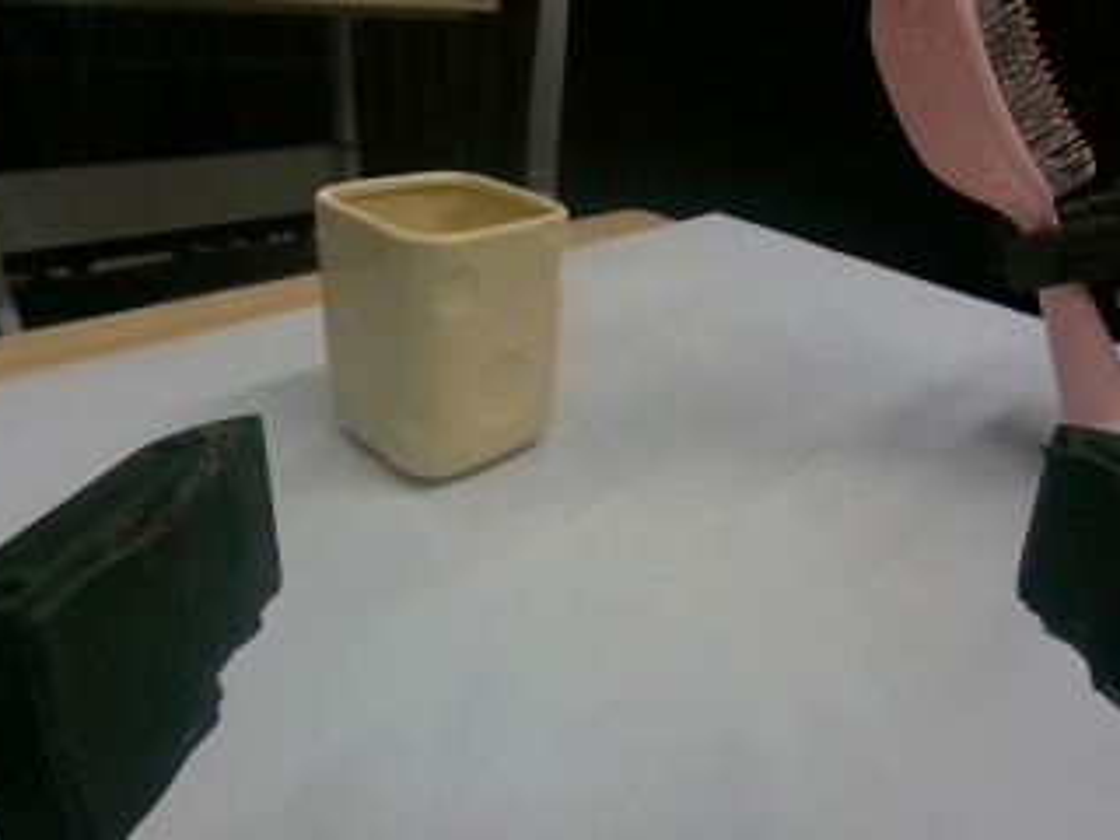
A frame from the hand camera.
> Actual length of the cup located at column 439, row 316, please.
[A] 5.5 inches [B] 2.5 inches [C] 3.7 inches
A
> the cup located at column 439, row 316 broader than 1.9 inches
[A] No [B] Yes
B
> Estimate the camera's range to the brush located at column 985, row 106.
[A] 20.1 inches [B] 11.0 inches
B
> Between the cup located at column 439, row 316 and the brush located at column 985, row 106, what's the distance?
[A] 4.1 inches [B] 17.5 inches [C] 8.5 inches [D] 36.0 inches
C
